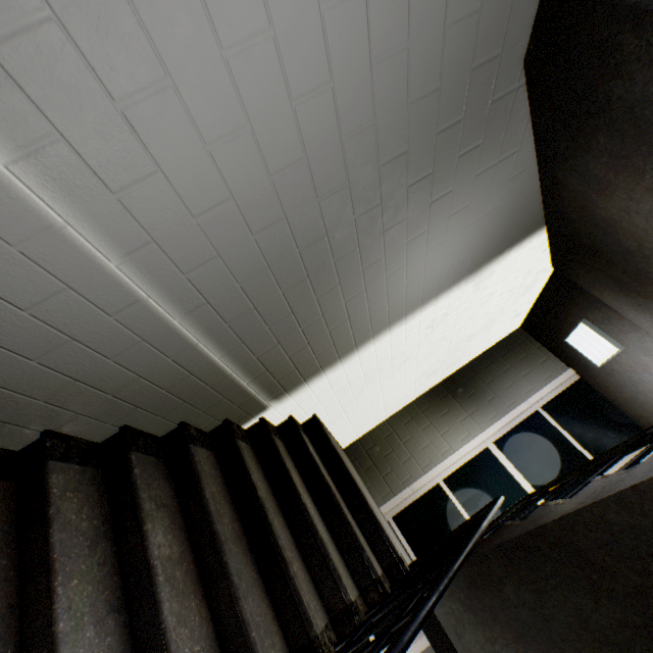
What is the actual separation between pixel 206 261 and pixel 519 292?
151 inches

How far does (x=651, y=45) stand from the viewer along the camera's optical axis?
1.14 m

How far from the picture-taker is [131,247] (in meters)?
1.18

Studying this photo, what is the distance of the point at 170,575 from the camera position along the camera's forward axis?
1.49 m

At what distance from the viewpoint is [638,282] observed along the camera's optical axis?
2533mm

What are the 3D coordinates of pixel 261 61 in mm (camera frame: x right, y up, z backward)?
(-198, 810, -999)

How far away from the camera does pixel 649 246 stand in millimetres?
2014

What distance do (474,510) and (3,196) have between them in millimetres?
5143

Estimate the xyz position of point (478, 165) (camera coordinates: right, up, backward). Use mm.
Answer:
(873, 926, -1881)

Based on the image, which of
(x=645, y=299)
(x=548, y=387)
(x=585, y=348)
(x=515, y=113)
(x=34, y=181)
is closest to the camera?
(x=34, y=181)

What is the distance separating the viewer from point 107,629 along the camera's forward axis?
50.5 inches

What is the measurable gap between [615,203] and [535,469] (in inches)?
146

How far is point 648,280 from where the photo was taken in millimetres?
2383

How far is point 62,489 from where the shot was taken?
1.46 meters

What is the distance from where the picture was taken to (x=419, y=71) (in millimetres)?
1291

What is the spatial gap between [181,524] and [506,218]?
2.98 metres

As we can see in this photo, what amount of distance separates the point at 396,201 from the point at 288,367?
131 centimetres

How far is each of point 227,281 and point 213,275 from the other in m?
0.07

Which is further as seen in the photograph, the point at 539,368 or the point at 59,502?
the point at 539,368

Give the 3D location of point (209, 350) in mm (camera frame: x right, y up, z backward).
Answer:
(-639, -131, -1786)

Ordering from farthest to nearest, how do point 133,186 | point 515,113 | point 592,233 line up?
point 592,233, point 515,113, point 133,186

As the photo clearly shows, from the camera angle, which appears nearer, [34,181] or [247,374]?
[34,181]

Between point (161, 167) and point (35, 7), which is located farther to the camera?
point (161, 167)
